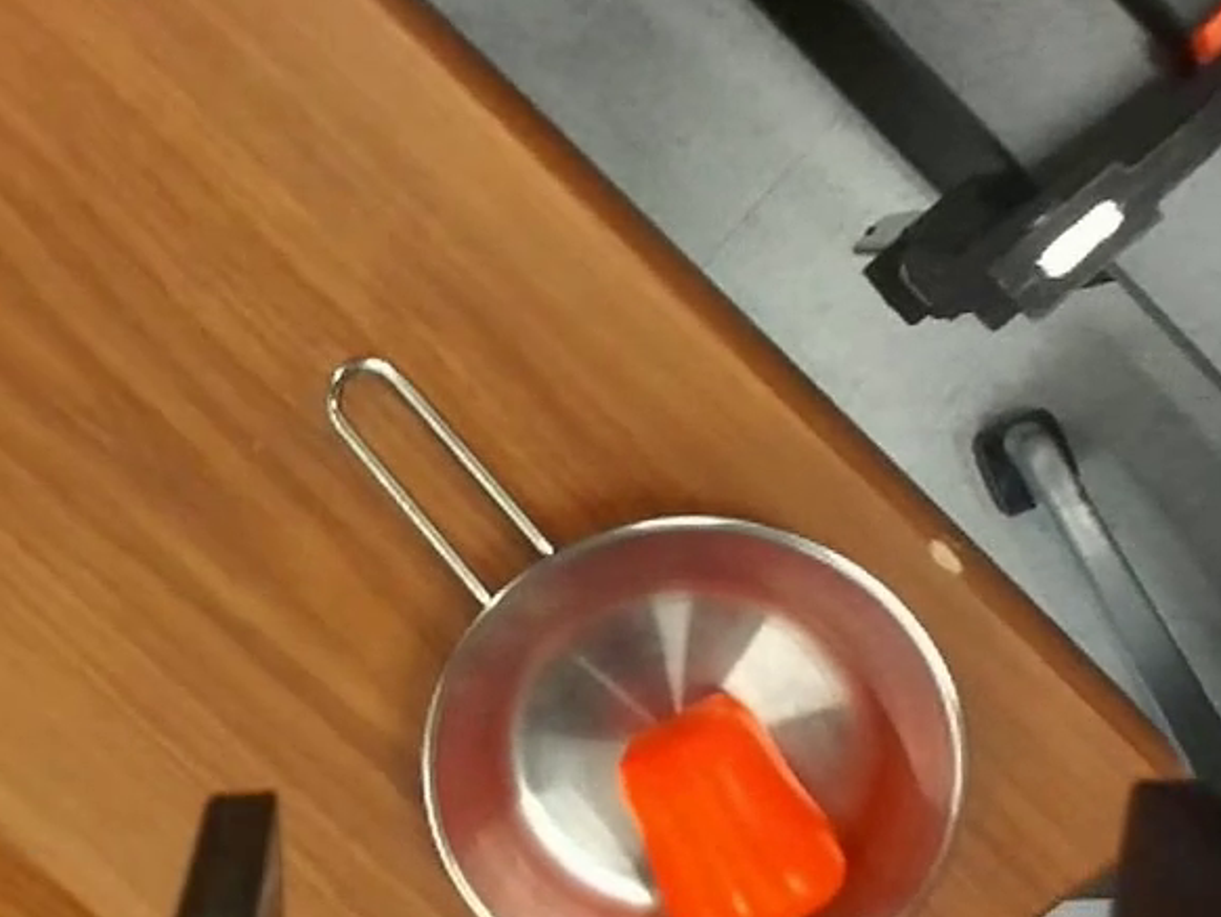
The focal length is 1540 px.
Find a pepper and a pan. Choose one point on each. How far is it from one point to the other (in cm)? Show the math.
Pepper: at (731, 821), depth: about 38.7 cm
Pan: at (584, 752), depth: about 42.3 cm
Offset across the image: about 3.7 cm
Depth offset = 42.3 - 38.7 = 3.6 cm
Straight-line distance = sqrt(offset across the image^2 + depth offset^2) = sqrt(3.7^2 + 3.6^2) = 5.2 cm
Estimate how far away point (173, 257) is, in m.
0.396
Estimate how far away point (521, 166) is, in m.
0.375
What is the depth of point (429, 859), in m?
0.450
